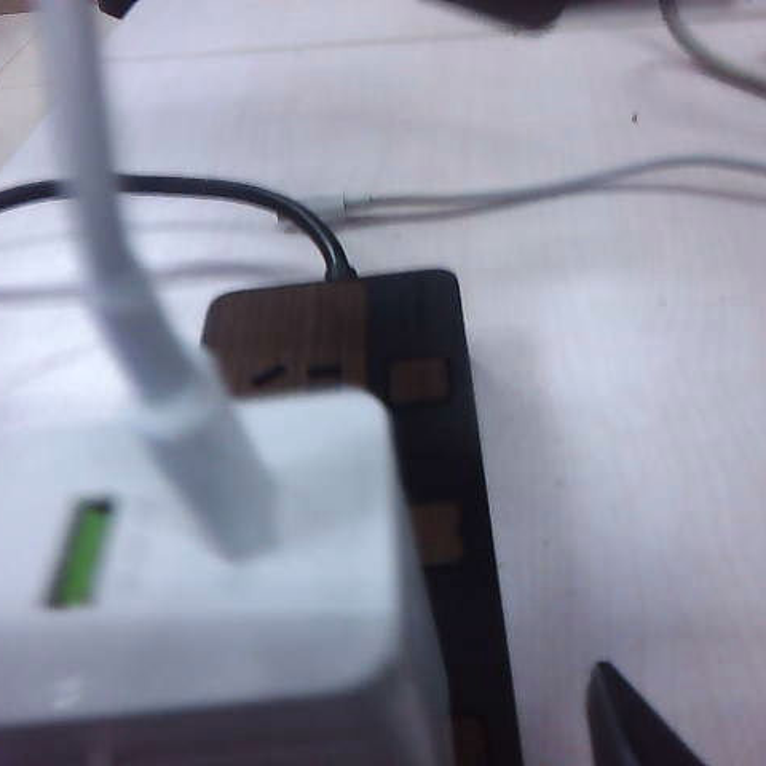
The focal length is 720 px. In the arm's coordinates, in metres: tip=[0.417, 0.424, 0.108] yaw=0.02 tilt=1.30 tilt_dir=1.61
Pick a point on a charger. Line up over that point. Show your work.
Charger: at (174, 592)
Going straight down, the gripper lands at: (353, 663)
Error right in the picture ≈ -0.014 m
Error up in the picture ≈ -0.004 m
Picture right, in the arm's axes = (cos(yaw), sin(yaw)) = (cos(0.02), sin(0.02)) = (1.000, 0.020)
Picture up, in the arm's axes = (-sin(yaw), cos(yaw)) = (-0.020, 1.000)
Move = error right × picture right + error up × picture up = -0.014 × (1.000, 0.020) + (-0.004) × (-0.020, 1.000) = (-0.014, -0.004) m
New position = tip + move = (0.417, 0.424) + (-0.014, -0.004) = (0.403, 0.420) m
Distance to move = √((-0.014)² + (-0.004)²) = 0.015 m
Already lined up (within 0.02 m)? 0.015 < 0.02, so yes
